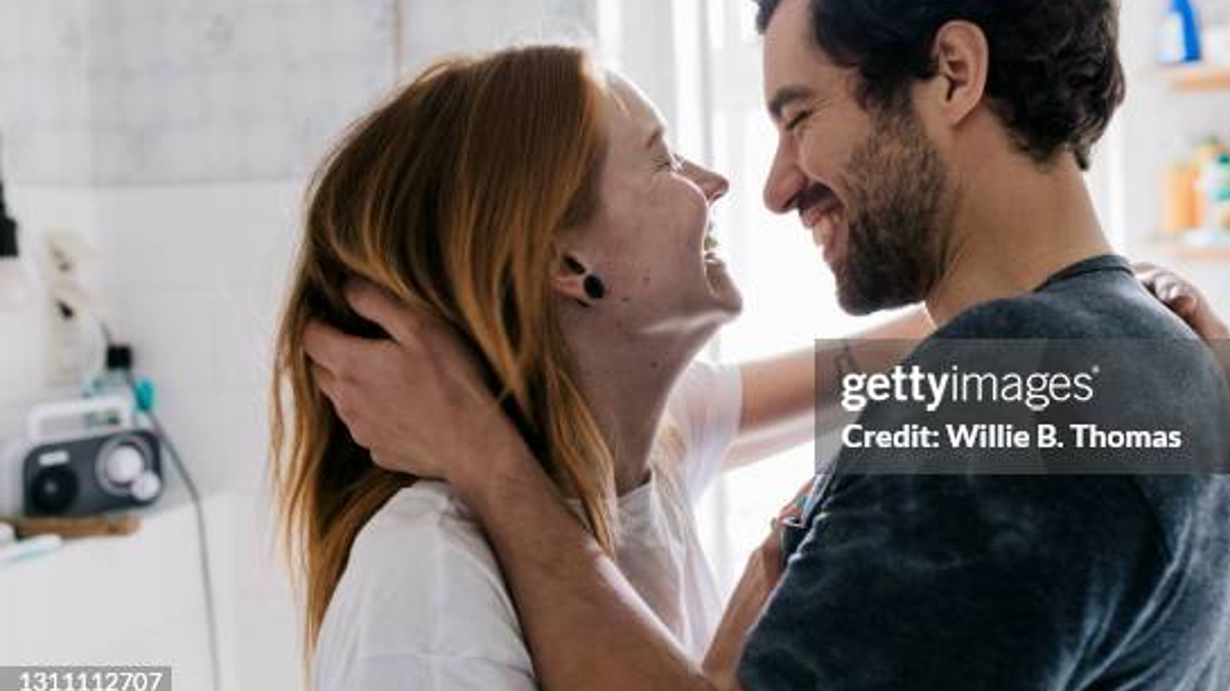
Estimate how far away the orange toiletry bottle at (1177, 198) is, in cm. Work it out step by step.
Edge pixels: (1177, 162), (1179, 234)
Real size ≈ 16.8 cm
Apparent size = √((1179 - 1177)² + (234 - 162)²) = 72 px
Focal length ≈ 1220 px
Distance = focal length · real size / apparent size = 1220 · 16.8 / 72 = 284.7 cm
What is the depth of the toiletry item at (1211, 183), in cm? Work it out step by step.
Edge pixels: (1207, 137), (1207, 226)
Real size ≈ 20.5 cm
Apparent size = 226 - 137 = 89 px
Distance = focal length · real size / apparent size = 1220 · 20.5 / 89 = 281.0 cm
